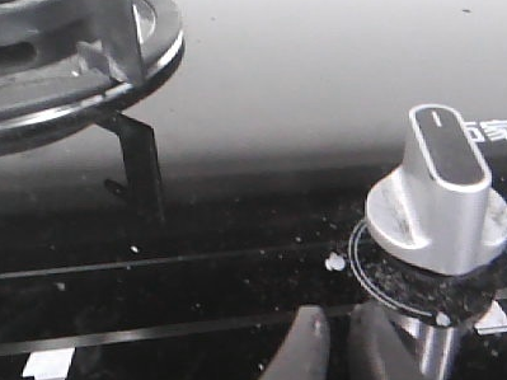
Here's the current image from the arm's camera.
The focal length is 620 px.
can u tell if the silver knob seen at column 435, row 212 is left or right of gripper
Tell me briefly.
I'm going with right.

